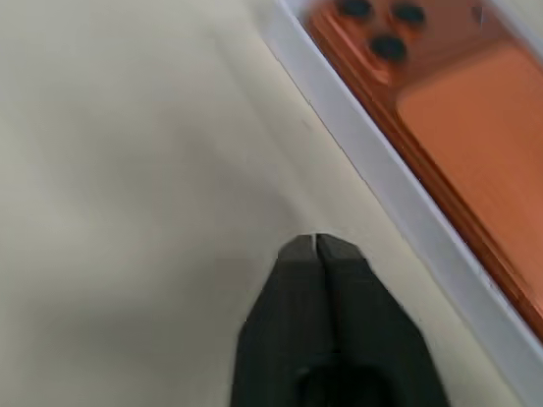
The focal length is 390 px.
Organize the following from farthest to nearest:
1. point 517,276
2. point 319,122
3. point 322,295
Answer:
1. point 319,122
2. point 517,276
3. point 322,295

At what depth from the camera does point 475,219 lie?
0.112m

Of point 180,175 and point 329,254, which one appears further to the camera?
point 180,175

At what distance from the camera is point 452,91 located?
131mm

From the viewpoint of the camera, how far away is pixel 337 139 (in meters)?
0.138

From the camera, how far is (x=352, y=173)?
0.134 m

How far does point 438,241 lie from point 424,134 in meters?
0.034

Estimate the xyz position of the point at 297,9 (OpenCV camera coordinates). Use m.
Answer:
(0.009, -0.070, 0.139)

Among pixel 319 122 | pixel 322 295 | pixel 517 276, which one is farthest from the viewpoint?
pixel 319 122

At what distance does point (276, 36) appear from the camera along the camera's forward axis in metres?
0.147

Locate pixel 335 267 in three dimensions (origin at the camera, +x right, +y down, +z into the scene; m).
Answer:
(0.012, 0.012, 0.074)

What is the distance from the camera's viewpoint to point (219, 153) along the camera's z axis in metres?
0.127

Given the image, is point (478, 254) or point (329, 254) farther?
point (478, 254)

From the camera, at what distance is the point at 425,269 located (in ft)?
0.405

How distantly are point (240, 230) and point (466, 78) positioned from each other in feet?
0.314

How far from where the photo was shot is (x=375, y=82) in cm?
12.7

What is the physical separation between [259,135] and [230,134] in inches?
0.40

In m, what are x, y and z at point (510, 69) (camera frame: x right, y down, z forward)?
(0.088, -0.049, 0.140)

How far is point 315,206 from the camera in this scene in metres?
0.126

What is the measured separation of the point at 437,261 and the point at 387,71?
0.212ft

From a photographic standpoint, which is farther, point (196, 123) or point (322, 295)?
point (196, 123)

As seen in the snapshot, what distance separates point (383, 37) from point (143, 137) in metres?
0.088

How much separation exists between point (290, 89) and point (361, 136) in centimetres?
3.4
